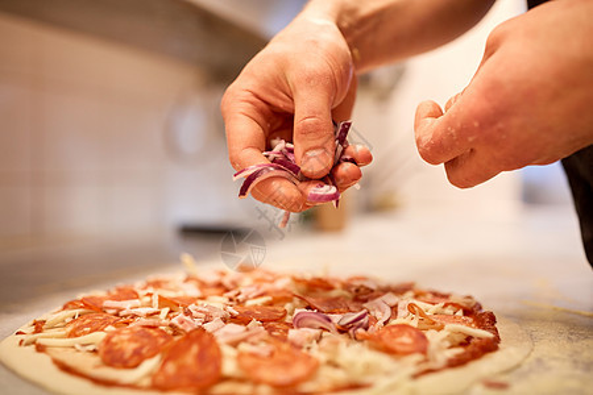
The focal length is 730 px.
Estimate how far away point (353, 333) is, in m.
0.519
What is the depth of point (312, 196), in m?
0.553
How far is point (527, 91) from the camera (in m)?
0.498
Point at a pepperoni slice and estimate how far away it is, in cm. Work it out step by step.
Location: (278, 366)
Opposite edges: (239, 365), (318, 366)
Span in the image = √((318 − 239)² + (366 − 365)²) = 79 px
Physical span ≈ 5.0 cm
Depth = focal length × physical span ÷ span in the image = 730 × 5.0 ÷ 79 = 46.2 cm
